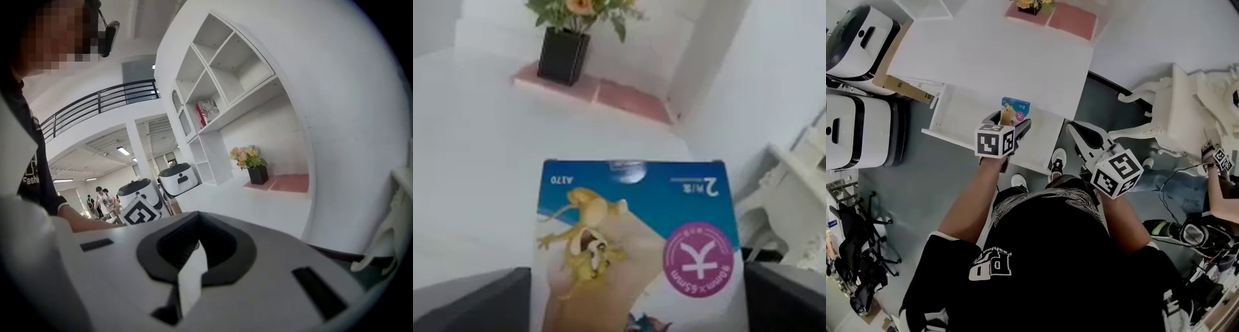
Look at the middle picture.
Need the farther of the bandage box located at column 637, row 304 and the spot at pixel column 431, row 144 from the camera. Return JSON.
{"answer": "spot at pixel column 431, row 144"}
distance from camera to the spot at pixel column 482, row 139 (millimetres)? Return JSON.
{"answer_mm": 322}
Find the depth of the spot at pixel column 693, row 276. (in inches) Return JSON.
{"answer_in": 3.4}
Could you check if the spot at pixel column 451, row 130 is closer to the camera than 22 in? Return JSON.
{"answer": true}
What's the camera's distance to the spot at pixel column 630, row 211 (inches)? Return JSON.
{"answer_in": 3.9}
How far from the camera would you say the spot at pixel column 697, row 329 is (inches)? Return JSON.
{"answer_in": 3.1}
